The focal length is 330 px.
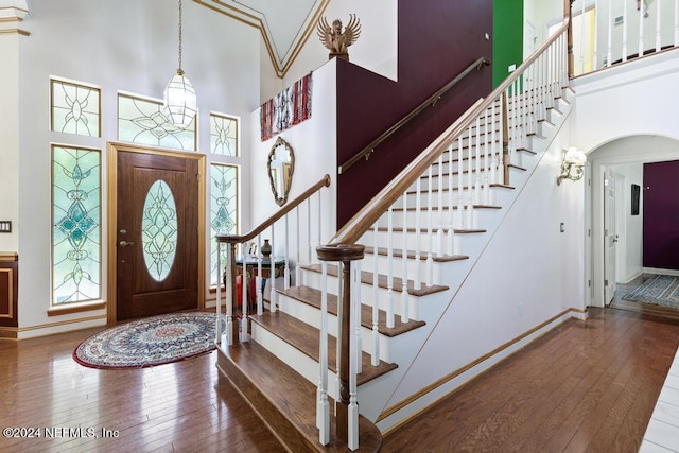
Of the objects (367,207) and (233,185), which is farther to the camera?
(233,185)

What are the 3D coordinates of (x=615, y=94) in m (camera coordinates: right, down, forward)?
(3.03, -1.44, 3.61)

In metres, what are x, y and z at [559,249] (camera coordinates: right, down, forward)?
(2.49, 0.26, 3.71)

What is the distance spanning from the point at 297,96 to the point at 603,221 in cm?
422

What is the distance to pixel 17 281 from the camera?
10.9ft

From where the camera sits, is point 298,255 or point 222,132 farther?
point 222,132

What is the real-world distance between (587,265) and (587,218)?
0.60m

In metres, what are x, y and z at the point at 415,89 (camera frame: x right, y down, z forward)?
(0.87, -1.57, 3.77)

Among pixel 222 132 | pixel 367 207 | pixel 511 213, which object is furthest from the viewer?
pixel 222 132

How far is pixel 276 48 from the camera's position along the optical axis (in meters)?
5.29

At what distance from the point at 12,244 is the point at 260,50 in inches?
156

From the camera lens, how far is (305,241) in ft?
11.4

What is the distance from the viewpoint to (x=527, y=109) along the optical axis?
3.47 meters

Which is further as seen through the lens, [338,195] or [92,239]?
[92,239]

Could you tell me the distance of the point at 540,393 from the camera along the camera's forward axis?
7.45ft

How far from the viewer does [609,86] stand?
11.9 ft

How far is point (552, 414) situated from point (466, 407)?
0.50 metres

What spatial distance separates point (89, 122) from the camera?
3.71 meters

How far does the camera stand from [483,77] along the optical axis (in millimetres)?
4766

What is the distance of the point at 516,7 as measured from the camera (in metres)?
5.93

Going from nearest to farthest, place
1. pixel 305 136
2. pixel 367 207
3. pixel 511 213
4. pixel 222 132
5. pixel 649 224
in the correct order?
pixel 367 207 < pixel 511 213 < pixel 305 136 < pixel 222 132 < pixel 649 224

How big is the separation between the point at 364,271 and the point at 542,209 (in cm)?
203

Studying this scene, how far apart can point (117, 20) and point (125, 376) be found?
388 cm
